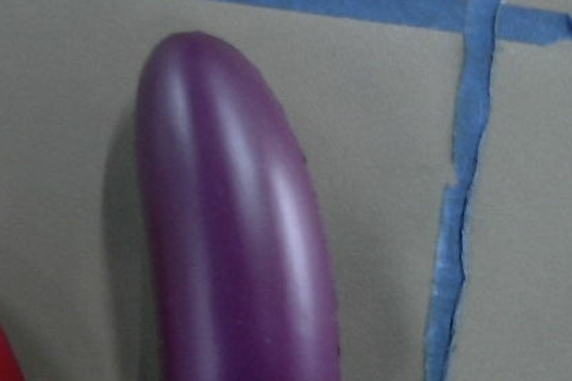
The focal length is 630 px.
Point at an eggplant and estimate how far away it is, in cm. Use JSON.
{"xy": [242, 268], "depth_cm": 14.0}
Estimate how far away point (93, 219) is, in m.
0.17
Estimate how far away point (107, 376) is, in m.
0.17
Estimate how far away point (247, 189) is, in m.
0.14
